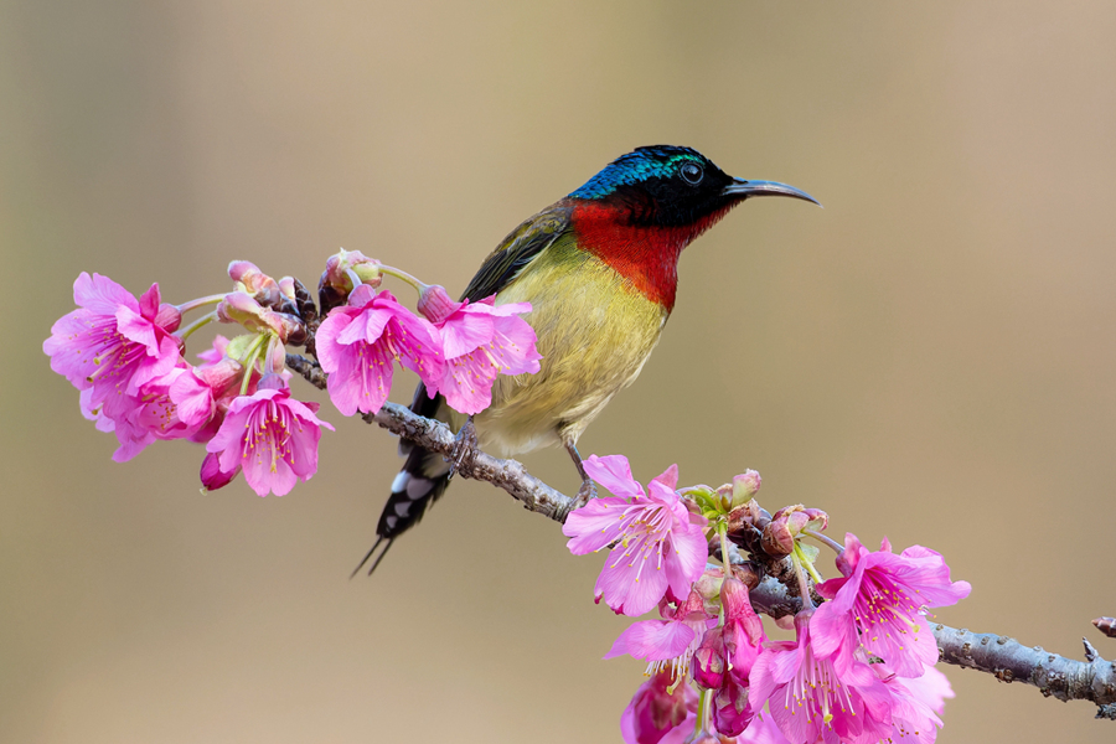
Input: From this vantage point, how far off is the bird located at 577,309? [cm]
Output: approx. 18.0cm
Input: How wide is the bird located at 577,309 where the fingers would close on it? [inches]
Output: approx. 1.3in
